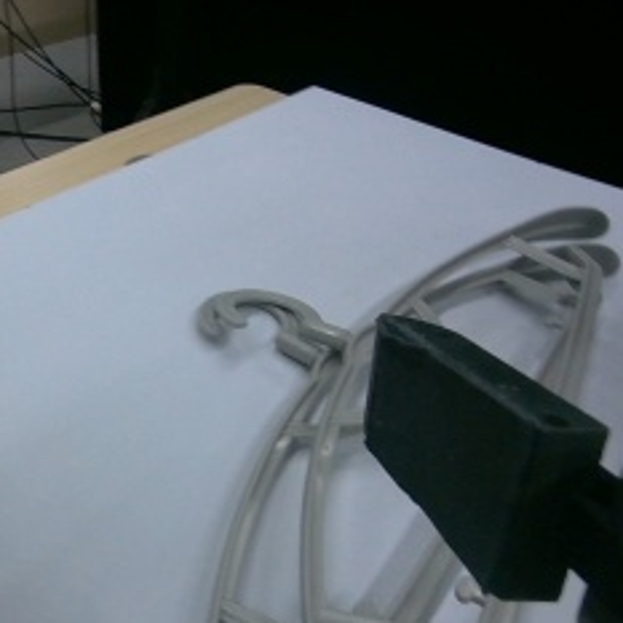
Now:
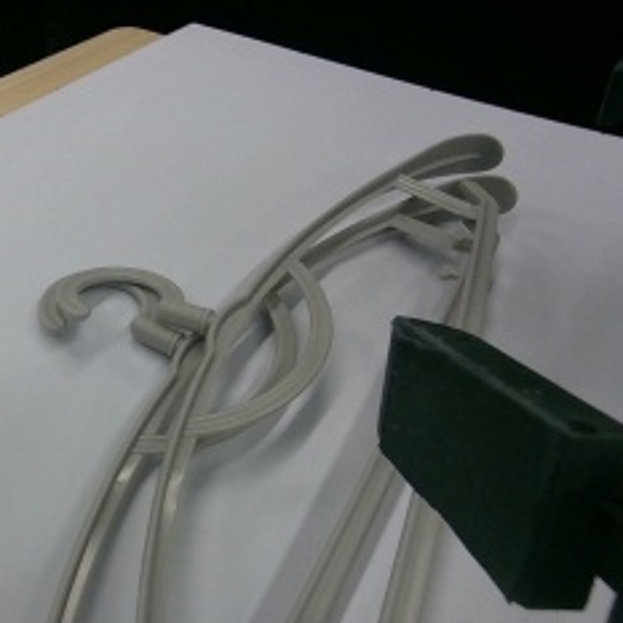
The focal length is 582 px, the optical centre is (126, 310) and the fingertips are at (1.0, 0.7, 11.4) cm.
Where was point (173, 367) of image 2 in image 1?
[313, 374]
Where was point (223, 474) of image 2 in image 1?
[360, 459]
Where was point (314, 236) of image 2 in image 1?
[434, 280]
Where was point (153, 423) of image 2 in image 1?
[299, 415]
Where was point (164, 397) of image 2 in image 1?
[306, 397]
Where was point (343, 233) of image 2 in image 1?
[459, 281]
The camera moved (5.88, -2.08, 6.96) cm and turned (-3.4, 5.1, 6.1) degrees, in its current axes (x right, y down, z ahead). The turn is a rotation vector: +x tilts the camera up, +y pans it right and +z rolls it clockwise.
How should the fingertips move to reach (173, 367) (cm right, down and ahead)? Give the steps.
Match in image 1: (313, 374)
Lens distortion: small
Corrected for the turn = (313, 374) rotated by (3.4, -5.1, -6.1) degrees = (261, 321)
Shift in x = 261 - 173 = 88 px
Pixels from centre = 261 - 126 = 135 px
Depth = (focal length × move right - pixels from centre × move ahead) / shift = (582 × 5.88 - 135 × 6.96) / 88 = (3422.16 - 939.6) / 88 = 2482.56 / 88 = 28.2 cm
Right of the camera = (x - centre x) × depth / focal length = (173 - 126) × 28.2 / 582 = 2.3 cm
Down from the camera = (y - centre y) × depth / focal length = (367 - 310) × 28.2 / 582 = 2.8 cm
From the fingertips = (right, down, depth) - fingertips = (2.3, 2.8, 28.2) - (1.0, 0.7, 11.4) = (1.3, 2.1, 16.8) cm
If I closed now, would that point be between the fingertips? no
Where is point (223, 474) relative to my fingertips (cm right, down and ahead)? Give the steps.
Match in image 1: (360, 459)
Lens distortion: small
Corrected for the turn = (360, 459) rotated by (3.4, -5.1, -6.1) degrees = (311, 397)
Shift in x = 311 - 223 = 88 px
Pixels from centre = 311 - 126 = 185 px
Depth = (focal length × move right - pixels from centre × move ahead) / shift = (582 × 5.88 - 185 × 6.96) / 88 = (3422.16 - 1287.6) / 88 = 2134.56 / 88 = 24.3 cm
Right of the camera = (x - centre x) × depth / focal length = (223 - 126) × 24.3 / 582 = 4.0 cm
Down from the camera = (y - centre y) × depth / focal length = (474 - 310) × 24.3 / 582 = 6.8 cm
From the fingertips = (right, down, depth) - fingertips = (4.0, 6.8, 24.3) - (1.0, 0.7, 11.4) = (3.0, 6.1, 12.9) cm
If I closed now, would that point be between the fingertips? no
